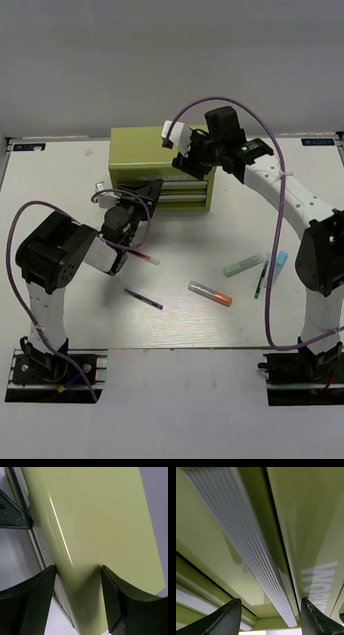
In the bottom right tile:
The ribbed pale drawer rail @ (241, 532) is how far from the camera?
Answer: 0.071 metres
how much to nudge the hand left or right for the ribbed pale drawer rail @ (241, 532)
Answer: 0.007 metres left
